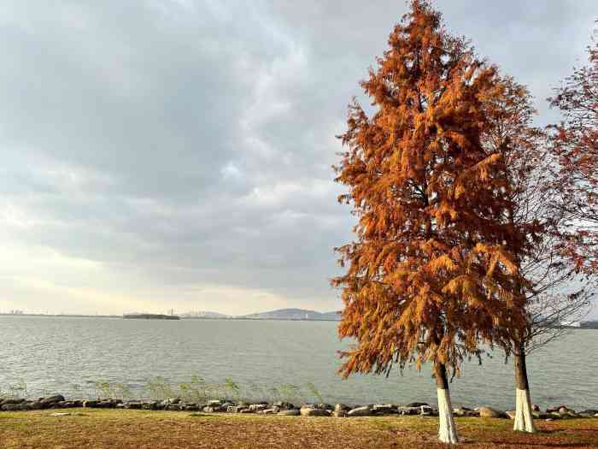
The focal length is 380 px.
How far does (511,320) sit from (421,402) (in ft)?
61.2

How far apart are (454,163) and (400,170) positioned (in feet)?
5.66

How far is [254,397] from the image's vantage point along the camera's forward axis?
3050 centimetres

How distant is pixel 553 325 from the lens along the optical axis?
1485 cm

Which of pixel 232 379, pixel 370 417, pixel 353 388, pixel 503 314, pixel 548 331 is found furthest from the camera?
pixel 232 379

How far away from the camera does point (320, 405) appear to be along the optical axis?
24.5 m

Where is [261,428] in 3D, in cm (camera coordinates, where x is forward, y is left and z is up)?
(1424, 138, -758)

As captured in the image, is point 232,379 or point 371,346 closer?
point 371,346

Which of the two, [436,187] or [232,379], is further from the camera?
[232,379]

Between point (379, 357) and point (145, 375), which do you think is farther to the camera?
point (145, 375)

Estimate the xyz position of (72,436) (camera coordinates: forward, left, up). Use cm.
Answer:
(1182, 701, -655)

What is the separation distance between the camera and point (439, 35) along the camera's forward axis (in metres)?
13.4

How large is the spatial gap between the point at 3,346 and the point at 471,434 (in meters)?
87.8

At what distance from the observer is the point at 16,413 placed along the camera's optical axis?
58.4 feet

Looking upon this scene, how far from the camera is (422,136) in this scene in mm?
12281

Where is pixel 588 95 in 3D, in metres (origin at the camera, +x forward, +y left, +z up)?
(11.17, -8.45, 3.77)

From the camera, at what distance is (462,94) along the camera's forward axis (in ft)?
38.7

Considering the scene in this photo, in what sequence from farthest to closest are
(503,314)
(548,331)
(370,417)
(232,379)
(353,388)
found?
(232,379), (353,388), (370,417), (548,331), (503,314)

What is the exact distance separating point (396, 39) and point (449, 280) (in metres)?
8.78

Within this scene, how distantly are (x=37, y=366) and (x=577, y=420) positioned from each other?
52593 mm

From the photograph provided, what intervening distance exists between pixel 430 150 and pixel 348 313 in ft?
19.1

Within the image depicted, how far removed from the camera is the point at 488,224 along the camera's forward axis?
1223 cm

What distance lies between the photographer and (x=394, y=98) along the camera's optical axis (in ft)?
45.2
